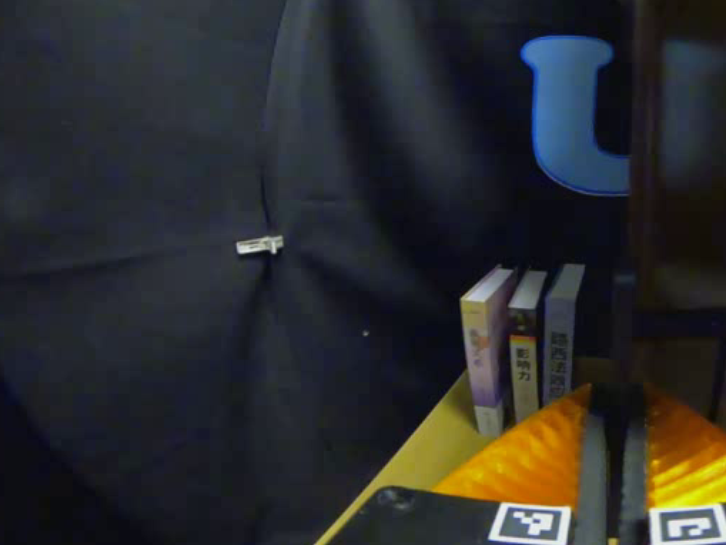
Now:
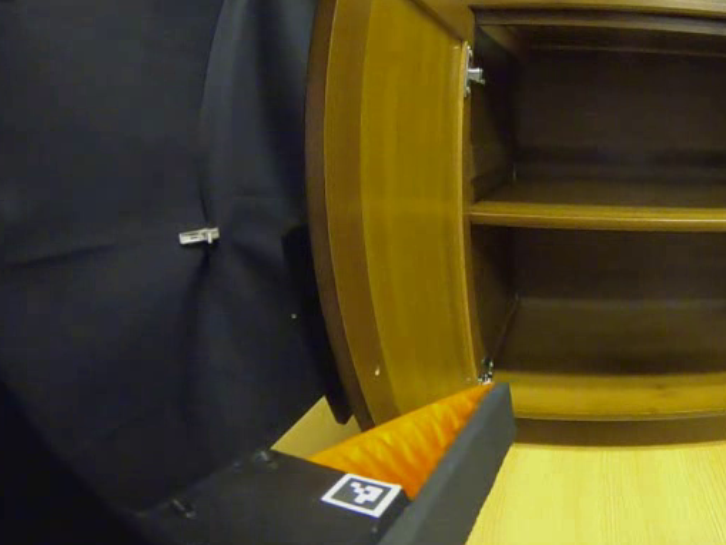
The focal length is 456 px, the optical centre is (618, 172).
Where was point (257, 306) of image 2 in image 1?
[326, 323]
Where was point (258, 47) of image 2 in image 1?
[333, 35]
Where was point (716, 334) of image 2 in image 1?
out of view
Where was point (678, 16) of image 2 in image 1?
out of view
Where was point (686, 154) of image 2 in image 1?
out of view
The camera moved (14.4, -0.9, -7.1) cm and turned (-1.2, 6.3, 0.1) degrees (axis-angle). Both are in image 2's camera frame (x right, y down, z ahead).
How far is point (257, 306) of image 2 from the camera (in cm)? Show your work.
Same point in image 1: (326, 323)
Lens distortion: too large to triangulate
Depth: about 74.5 cm
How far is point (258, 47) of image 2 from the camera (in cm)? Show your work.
Same point in image 1: (333, 35)
Lens distortion: too large to triangulate
Depth: about 70.2 cm
